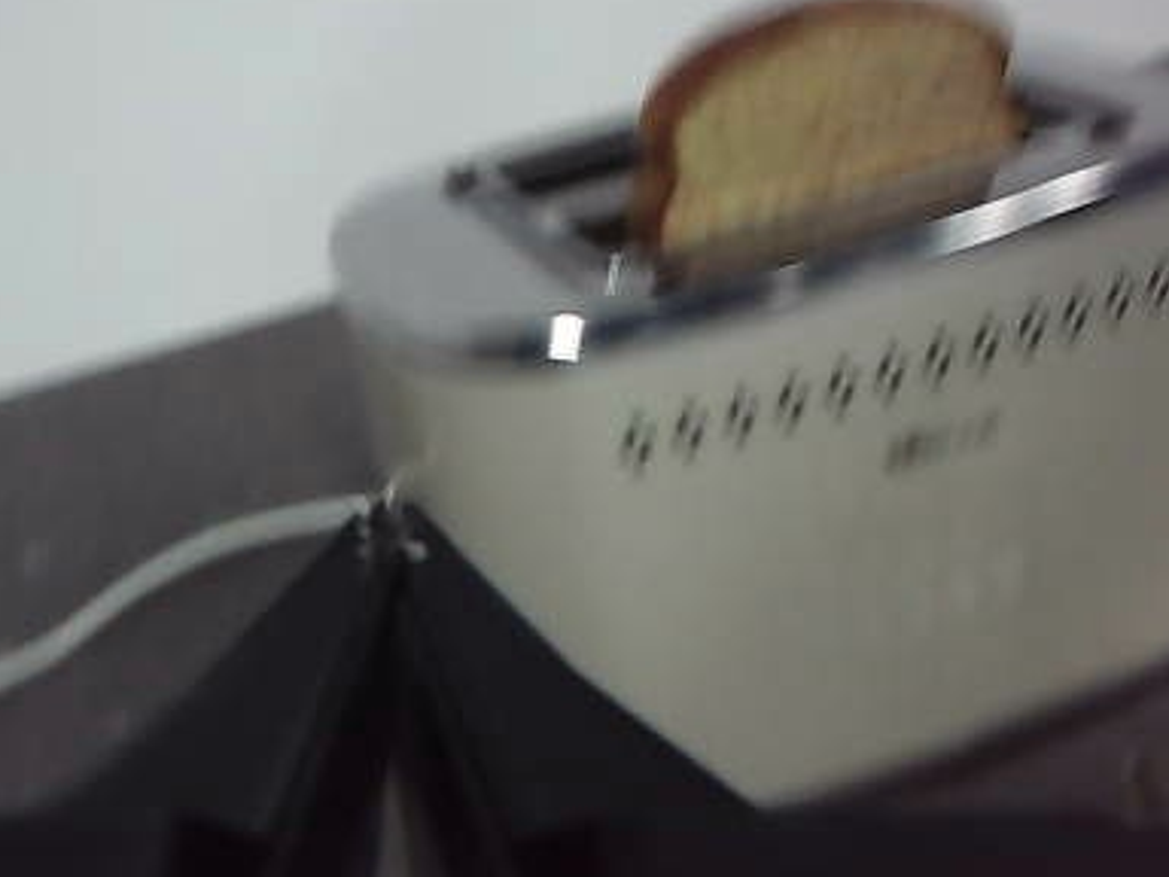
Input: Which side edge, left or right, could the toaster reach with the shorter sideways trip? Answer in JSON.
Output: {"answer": "right"}
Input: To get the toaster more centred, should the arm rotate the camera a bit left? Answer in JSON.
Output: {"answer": "no"}
